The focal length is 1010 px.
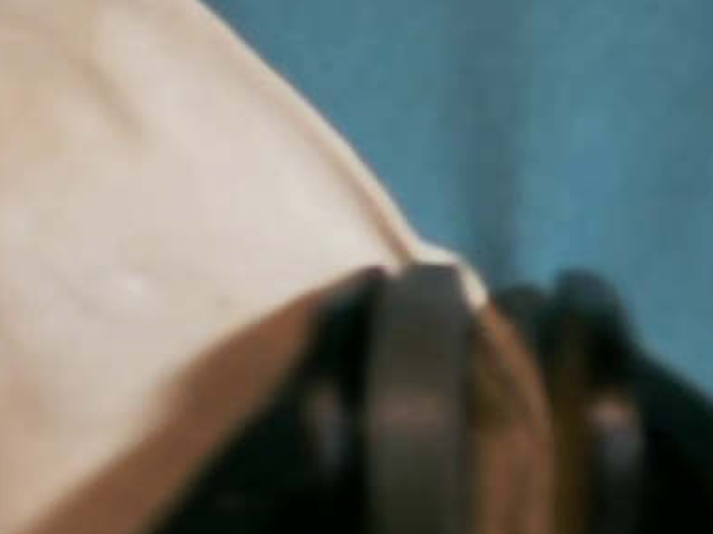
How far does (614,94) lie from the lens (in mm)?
103

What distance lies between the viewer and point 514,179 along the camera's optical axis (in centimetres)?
10.5

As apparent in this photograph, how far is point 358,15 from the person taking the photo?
108 millimetres

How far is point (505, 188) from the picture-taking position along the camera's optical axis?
4.14 inches

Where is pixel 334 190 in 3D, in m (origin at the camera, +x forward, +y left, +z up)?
(0.101, 0.002, 0.007)

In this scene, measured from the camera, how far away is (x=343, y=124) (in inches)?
4.27

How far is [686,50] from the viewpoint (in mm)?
101

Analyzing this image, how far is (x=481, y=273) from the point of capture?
10.2cm

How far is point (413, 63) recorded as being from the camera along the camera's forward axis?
107 mm

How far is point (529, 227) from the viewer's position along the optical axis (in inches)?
4.12
